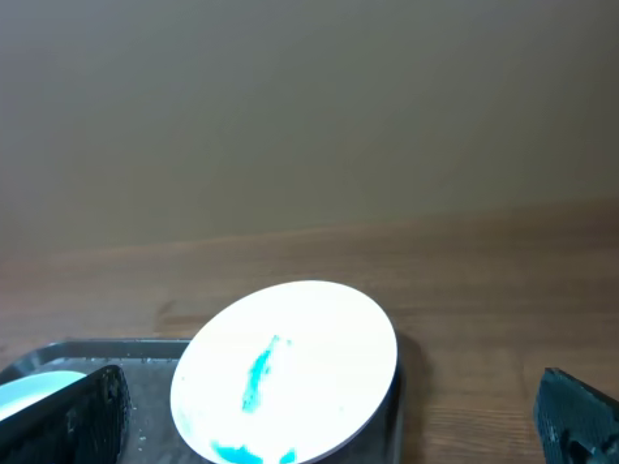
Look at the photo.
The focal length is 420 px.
Q1. What depth does the camera see the tray at (115, 351) at?
A1. Depth: 44.5 cm.

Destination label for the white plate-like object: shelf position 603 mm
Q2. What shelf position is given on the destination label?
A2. The label gives a shelf position of 603 mm.

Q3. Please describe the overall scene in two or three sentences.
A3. A round white object with bright blue marks is tilted up at the edge of a dark tray, on a brown wood-grained surface. Part of another pale, rounded object is visible at the left, and dark gripper fingers appear in the two lower corners. A plain greyish-brown background fills the upper part of the view.

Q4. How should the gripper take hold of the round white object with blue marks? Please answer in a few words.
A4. Gently, by its rim.

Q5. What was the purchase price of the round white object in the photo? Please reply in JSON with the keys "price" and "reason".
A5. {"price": null, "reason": "The price cannot be determined from the photo."}

